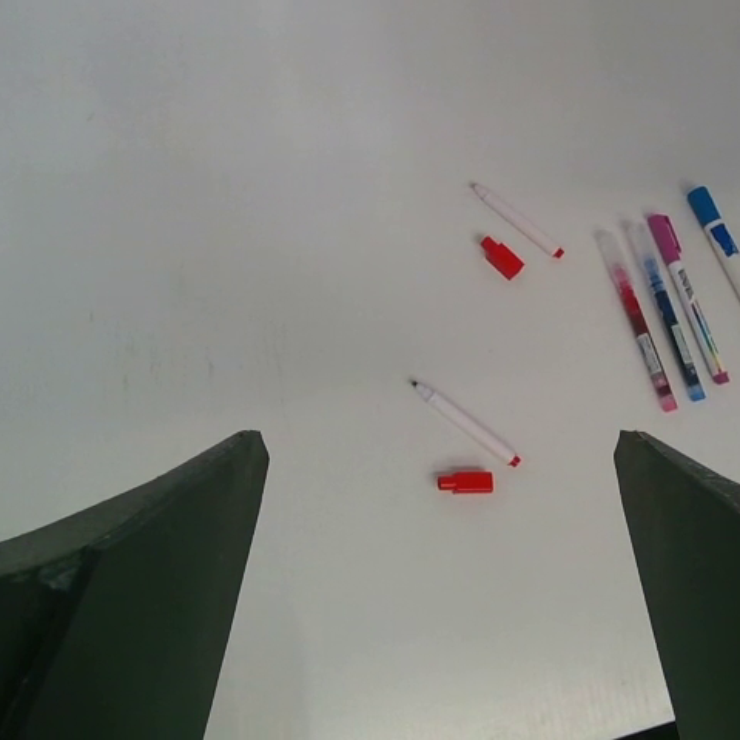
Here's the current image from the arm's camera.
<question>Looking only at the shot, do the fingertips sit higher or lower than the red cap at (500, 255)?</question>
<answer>lower</answer>
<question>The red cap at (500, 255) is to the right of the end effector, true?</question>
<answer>yes</answer>
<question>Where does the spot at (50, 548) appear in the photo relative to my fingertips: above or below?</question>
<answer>below</answer>
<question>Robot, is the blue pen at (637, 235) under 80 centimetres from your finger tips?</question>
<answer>yes</answer>
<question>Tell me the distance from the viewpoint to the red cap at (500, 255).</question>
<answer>42.7 centimetres</answer>
